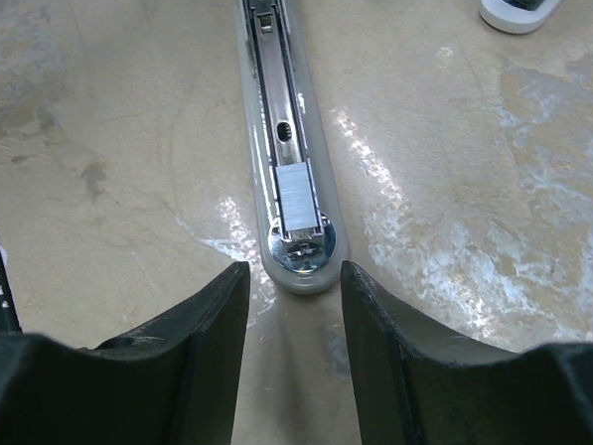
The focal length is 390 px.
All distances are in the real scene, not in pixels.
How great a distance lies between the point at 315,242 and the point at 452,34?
4.68 inches

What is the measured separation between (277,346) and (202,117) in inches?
4.79

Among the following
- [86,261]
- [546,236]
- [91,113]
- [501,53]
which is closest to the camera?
[546,236]

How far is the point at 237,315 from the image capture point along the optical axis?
0.395 feet

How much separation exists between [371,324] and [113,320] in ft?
0.488

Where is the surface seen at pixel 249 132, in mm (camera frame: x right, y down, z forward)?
(-23, -44, 191)

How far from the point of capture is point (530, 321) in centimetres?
14.3

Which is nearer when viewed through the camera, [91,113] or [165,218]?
[165,218]

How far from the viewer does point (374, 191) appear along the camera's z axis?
0.561 feet

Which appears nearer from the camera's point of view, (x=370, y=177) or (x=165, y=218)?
(x=370, y=177)

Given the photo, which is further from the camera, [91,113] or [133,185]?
[91,113]

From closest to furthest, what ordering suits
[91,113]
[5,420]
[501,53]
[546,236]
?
[5,420] < [546,236] < [501,53] < [91,113]

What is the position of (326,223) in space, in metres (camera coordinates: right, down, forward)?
(0.012, 0.001, 0.157)

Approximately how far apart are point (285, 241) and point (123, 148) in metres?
0.122

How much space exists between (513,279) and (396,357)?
10.5 centimetres

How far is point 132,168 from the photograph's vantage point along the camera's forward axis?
209 millimetres

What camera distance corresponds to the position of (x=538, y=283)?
0.145 metres

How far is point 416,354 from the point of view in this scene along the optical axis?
0.061 meters

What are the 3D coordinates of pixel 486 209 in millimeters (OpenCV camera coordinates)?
(77, -5, 157)

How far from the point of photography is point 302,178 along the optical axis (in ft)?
0.483

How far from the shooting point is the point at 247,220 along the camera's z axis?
7.23 inches

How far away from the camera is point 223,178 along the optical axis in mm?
192
